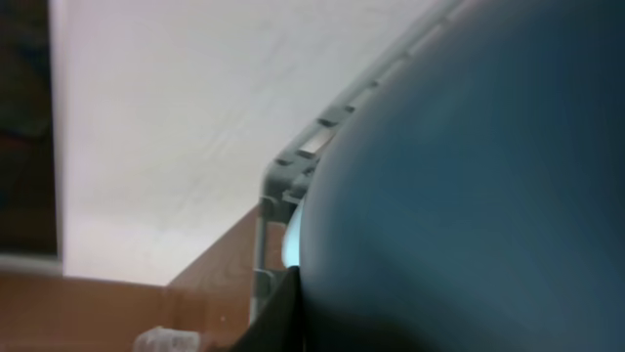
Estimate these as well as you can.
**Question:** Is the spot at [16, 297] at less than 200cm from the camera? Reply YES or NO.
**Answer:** YES

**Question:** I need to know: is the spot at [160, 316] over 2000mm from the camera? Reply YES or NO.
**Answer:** NO

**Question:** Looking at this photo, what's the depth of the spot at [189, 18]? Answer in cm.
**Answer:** It's roughly 33.1cm from the lens.

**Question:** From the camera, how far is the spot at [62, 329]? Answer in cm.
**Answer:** Close to 106.7cm.

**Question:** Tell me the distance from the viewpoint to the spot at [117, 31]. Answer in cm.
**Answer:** 34.1cm from the camera.

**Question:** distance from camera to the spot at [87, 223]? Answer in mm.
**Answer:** Depth: 760mm.

